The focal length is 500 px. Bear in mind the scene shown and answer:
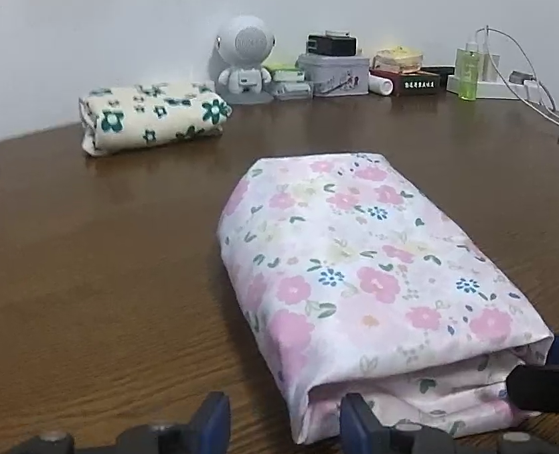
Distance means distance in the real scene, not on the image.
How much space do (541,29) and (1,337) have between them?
126.3cm

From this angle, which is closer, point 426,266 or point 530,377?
point 530,377

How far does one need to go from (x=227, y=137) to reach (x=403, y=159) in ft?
0.628

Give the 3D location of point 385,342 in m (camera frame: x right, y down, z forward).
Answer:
(0.034, 0.036, 0.152)

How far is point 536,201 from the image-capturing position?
1.333ft

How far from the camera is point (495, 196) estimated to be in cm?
40.9

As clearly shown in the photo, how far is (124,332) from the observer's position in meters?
0.239

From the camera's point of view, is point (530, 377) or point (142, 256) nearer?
point (530, 377)

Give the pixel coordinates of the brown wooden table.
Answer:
(19, 339)

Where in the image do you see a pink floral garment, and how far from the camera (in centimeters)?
(367, 265), 18.7 centimeters

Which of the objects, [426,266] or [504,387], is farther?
[426,266]

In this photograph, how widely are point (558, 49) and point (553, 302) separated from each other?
1138mm

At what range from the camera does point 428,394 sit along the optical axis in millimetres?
160

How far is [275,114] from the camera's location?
64.6cm

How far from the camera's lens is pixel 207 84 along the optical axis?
733 mm

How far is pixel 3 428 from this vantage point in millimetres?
176

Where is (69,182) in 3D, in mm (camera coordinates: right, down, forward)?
(-193, -45, 434)

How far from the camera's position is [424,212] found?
8.92 inches
